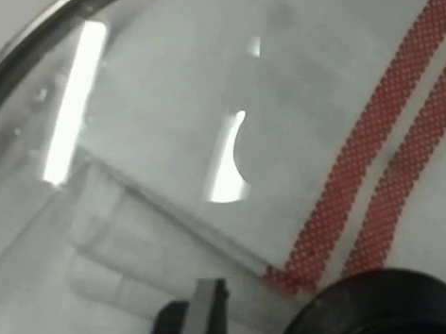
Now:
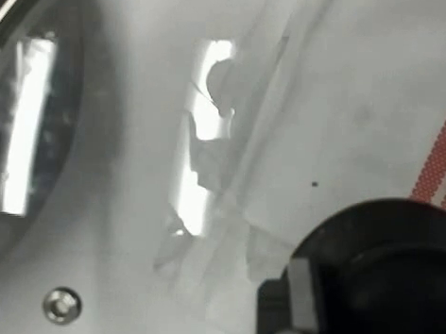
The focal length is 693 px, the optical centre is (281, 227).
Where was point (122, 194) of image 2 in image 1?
out of view
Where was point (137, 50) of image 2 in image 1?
out of view
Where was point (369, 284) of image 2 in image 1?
moved
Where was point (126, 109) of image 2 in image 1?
out of view
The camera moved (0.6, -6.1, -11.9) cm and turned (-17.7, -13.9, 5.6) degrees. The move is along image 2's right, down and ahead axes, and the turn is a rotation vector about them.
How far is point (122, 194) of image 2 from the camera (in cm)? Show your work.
Same point in image 1: out of view, so can't triangulate
Depth by eye ≈ 31.6 cm
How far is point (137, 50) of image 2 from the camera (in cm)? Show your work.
Same point in image 1: out of view, so can't triangulate
Depth by eye ≈ 30.3 cm
